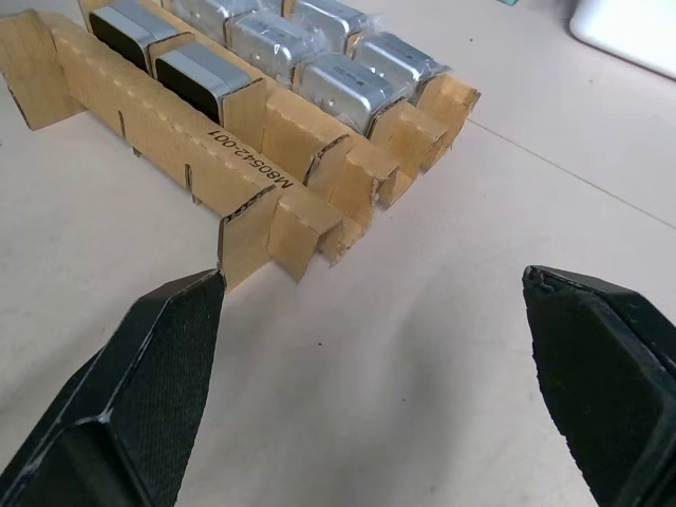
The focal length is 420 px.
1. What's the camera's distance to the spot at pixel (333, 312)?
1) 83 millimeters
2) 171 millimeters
2
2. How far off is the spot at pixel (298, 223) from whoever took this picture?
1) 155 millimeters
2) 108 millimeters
1
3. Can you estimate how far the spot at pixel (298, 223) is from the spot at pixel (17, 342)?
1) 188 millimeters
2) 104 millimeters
2
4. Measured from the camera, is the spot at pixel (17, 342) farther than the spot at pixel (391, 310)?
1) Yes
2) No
2
